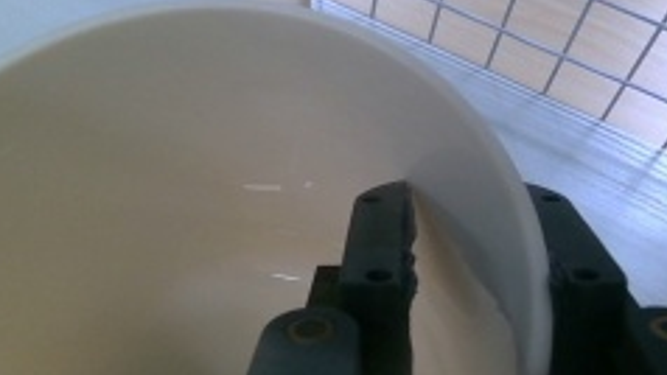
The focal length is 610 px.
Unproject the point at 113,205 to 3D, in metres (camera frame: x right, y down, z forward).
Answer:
(-0.048, 0.004, 0.141)

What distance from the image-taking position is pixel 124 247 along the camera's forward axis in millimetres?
149

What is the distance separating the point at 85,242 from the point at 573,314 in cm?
10.5

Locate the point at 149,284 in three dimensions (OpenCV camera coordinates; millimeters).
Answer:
(-45, 24, 159)

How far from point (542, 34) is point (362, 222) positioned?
216 mm

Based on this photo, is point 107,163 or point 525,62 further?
point 525,62

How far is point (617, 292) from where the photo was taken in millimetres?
72

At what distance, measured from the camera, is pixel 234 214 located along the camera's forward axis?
16.5 centimetres

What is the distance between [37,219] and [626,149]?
0.192 metres

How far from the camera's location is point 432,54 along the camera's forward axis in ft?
0.793

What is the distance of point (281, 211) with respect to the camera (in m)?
0.165

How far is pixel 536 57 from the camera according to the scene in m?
0.255

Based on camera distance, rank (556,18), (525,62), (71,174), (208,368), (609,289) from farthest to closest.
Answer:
(556,18) > (525,62) > (208,368) > (71,174) > (609,289)

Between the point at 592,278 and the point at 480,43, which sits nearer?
the point at 592,278

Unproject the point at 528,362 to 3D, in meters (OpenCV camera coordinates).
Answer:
(0.024, 0.022, 0.074)

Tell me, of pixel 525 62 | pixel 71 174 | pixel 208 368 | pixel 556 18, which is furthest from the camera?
pixel 556 18

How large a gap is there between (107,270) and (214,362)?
0.033m

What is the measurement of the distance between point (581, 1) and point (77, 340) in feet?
0.884

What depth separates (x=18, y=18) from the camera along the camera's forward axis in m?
0.232

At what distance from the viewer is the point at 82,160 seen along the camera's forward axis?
5.04 inches

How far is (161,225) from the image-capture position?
0.156 meters

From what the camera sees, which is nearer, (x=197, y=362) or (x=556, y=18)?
(x=197, y=362)
